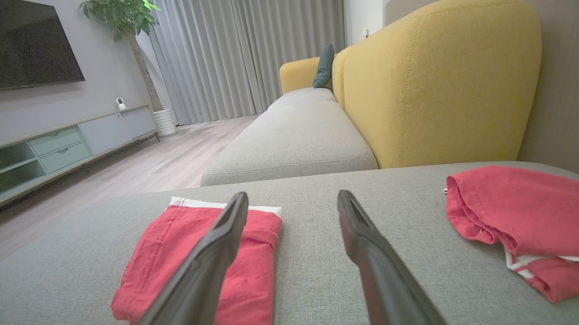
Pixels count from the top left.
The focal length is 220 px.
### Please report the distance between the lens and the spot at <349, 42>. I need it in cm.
283.1

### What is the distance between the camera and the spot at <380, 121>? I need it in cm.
62.7

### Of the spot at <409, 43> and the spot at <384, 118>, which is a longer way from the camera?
spot at <384, 118>

